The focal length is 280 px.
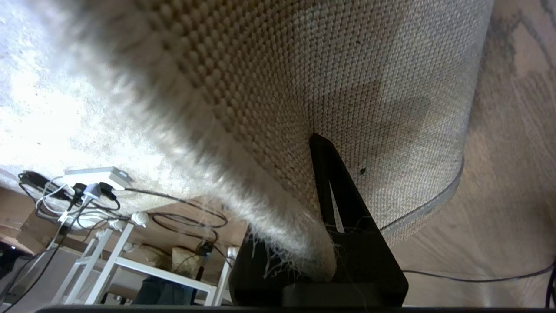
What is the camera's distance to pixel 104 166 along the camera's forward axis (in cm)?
91.6

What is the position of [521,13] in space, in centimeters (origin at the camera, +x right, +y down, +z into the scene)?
(19.1, -11.5, 22.1)

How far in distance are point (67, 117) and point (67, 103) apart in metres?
0.084

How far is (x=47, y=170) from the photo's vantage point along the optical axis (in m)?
1.222

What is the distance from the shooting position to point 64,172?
1.152 m

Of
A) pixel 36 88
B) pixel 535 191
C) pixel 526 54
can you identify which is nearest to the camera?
pixel 526 54

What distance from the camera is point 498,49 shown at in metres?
0.250

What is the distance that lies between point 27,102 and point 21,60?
0.675 ft

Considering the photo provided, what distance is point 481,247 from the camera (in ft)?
2.133

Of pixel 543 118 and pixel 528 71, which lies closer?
pixel 528 71

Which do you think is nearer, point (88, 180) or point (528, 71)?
point (528, 71)

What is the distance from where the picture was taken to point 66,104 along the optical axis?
64.2cm

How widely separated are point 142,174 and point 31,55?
0.415 metres

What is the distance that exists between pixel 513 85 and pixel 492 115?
0.165 ft

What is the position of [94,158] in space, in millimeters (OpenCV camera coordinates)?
(-581, -3, 888)

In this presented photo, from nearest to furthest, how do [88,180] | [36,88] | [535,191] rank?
[535,191], [36,88], [88,180]

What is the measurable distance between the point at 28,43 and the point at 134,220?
37.96 inches

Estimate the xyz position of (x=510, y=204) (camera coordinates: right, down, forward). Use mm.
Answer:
(403, 80, 485)

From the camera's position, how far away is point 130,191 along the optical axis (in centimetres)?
103.3

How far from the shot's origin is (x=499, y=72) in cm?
26.9

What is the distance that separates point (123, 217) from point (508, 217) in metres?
1.561

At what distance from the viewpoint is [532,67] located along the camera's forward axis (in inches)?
10.15

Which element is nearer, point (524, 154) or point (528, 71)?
point (528, 71)
